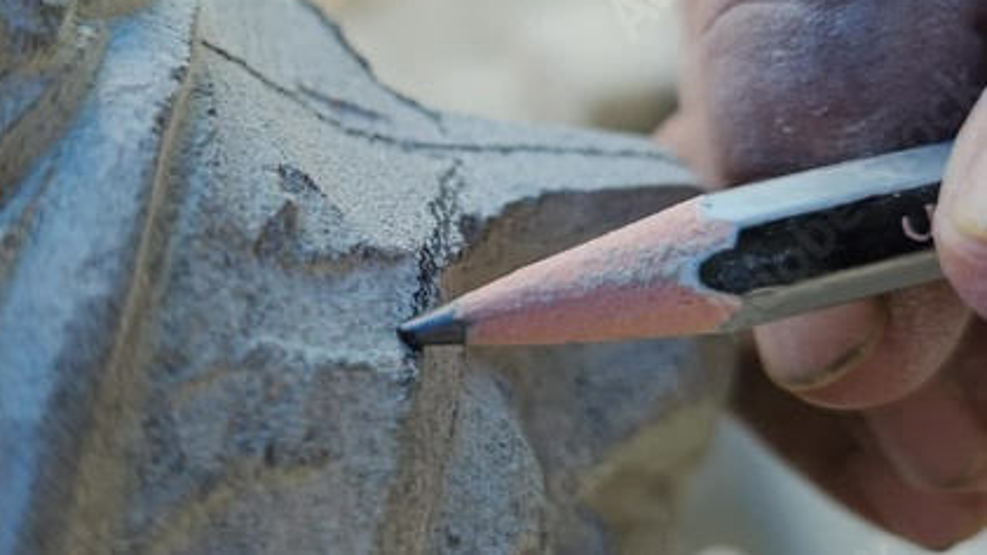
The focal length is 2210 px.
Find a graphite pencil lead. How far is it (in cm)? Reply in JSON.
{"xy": [434, 329], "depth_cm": 12.9}
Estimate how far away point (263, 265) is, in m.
0.130
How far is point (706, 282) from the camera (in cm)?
12.9
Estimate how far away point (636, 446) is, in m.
0.164
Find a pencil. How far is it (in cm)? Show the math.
Position in the image: (718, 261)
Edge pixels: (404, 336), (934, 204)
Size in the image = sqrt((934 - 404)^2 + (336 - 204)^2) = 546 px
Physical size ≈ 3.2 cm
Depth = focal length * physical size / size in the image = 2210 * 3.2 / 546 = 13.0 cm
